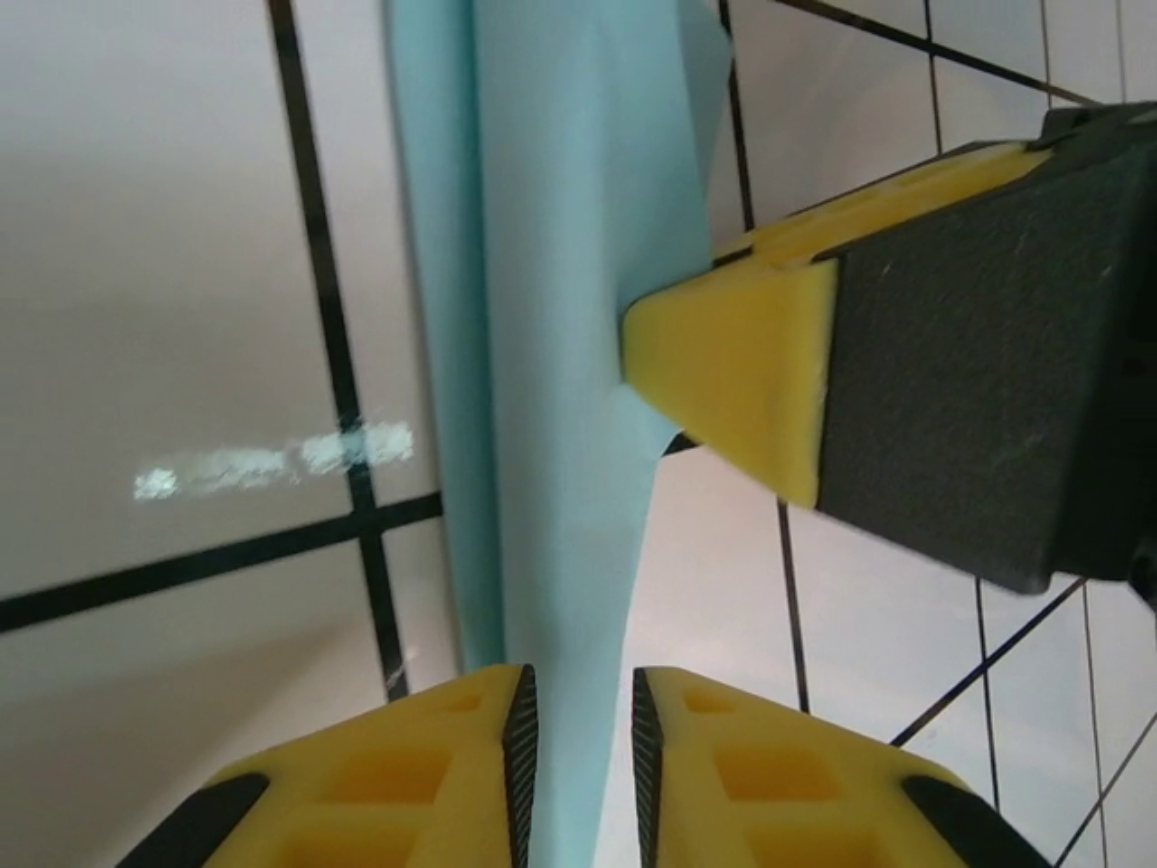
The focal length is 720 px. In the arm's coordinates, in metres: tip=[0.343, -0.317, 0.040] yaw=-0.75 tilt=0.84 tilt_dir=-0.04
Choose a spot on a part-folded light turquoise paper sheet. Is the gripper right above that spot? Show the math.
Part-folded light turquoise paper sheet: at (561, 118)
Going straight down, the gripper lands at: (466, 653)
Error right in the picture: about 0.003 m
Error up in the picture: about 0.082 m
Picture right, in the arm's axes = (cos(yaw), sin(yaw)) = (cos(-0.75), sin(-0.75)) = (0.732, -0.682)
Picture up, in the arm's axes = (-sin(yaw), cos(yaw)) = (0.682, 0.732)
Move = error right * picture right + error up * picture up = 0.003 * (0.732, -0.682) + 0.082 * (0.682, 0.732) = (0.058, 0.058) m
Target = tip + move = (0.343, -0.317) + (0.058, 0.058) = (0.401, -0.259) m
Distance to move = sqrt(0.058^2 + 0.058^2) = 0.082 m
Lined up (within 0.02 m)? 0.082 >= 0.02, so no
